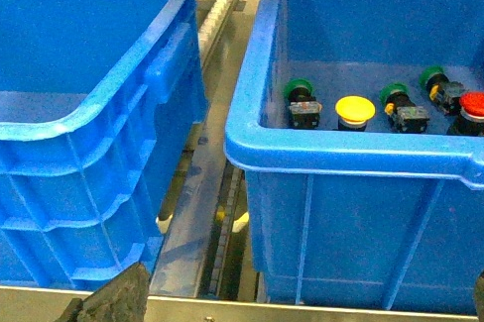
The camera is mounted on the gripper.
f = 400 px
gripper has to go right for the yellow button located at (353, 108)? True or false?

true

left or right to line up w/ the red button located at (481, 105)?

right

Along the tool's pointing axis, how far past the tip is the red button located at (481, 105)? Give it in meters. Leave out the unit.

0.364

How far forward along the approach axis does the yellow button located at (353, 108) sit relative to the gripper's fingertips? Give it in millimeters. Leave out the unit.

344

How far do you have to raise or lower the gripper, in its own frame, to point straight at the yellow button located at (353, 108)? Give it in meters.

down: 0.071

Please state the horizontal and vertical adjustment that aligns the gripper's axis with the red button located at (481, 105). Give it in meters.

right: 0.235, then down: 0.073

